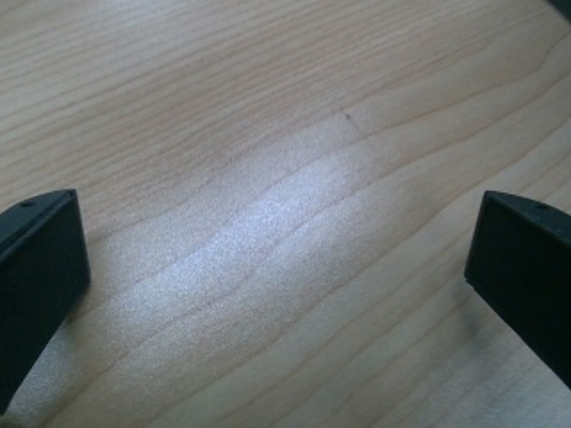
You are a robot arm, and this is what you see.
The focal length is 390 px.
<question>Which one is closer up, point (x=18, y=234) or point (x=147, y=157)?</question>
<answer>point (x=18, y=234)</answer>
<question>What is the depth value of point (x=179, y=411), in mm? No need to be exact.</question>
<answer>approximately 85 mm</answer>
<question>When you look at this picture and think about how far things are from the camera, which would you say is nearer, point (x=536, y=181) or point (x=439, y=309)?</question>
<answer>point (x=439, y=309)</answer>
<question>Let me know the depth of point (x=104, y=325). Use mm. No need to be exact.</question>
<answer>approximately 89 mm</answer>
<question>For the log: distance between point (x=147, y=157) and point (x=279, y=411), in mm? No need to be exact.</question>
<answer>approximately 74 mm</answer>
<question>What's the depth to point (x=279, y=411), in mm? No need to be exact.</question>
<answer>approximately 89 mm</answer>
<question>How far is it from point (x=536, y=181) over to point (x=104, y=325), in mm? No need to be exact.</question>
<answer>approximately 132 mm</answer>
